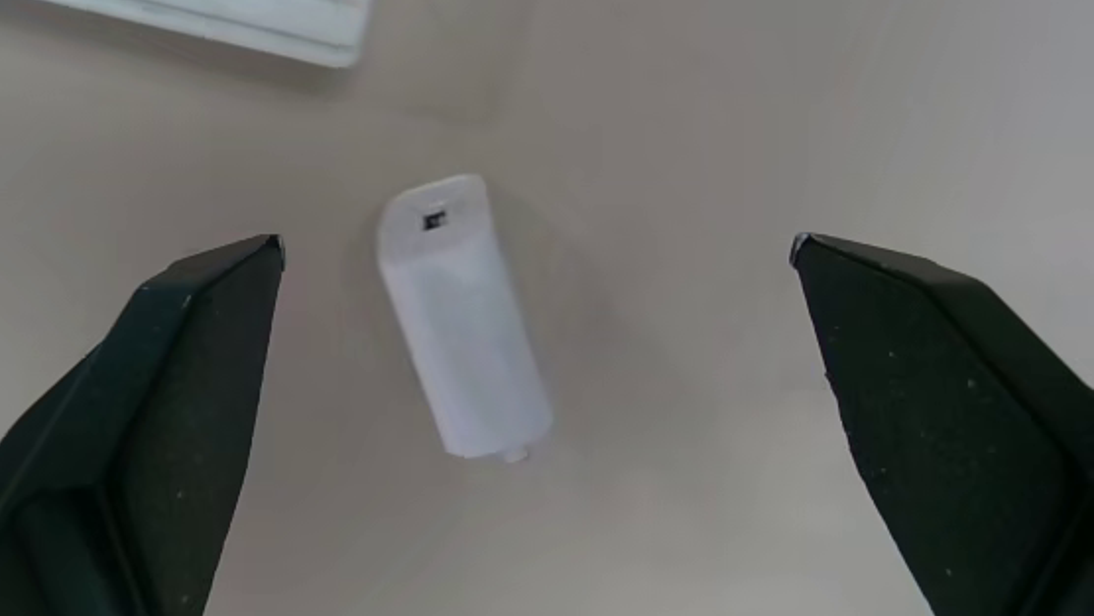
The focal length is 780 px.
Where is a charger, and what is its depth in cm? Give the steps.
Position in the image: (465, 313)
Endpoints: (420, 188), (500, 455)
Apparent span = √((500 - 420)² + (455 - 188)²) = 279 px
Physical span ≈ 6.2 cm
Distance from the camera = focal length · physical span / apparent span = 780 · 6.2 / 279 = 17.3 cm
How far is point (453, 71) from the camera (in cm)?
15.4
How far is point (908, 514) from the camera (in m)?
0.080
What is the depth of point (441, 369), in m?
0.164
